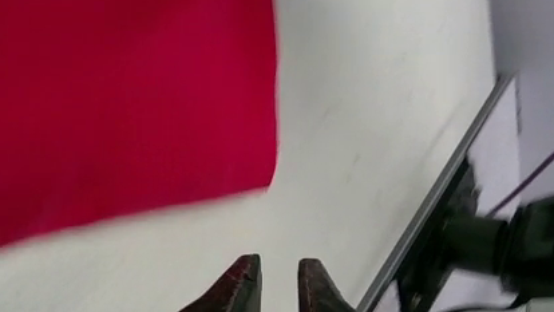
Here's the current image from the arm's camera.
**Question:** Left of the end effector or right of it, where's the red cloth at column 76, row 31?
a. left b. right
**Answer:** a.

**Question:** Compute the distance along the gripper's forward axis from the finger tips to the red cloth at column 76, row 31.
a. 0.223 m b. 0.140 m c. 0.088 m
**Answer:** c.

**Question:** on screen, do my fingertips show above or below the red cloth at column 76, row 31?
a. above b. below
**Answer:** b.

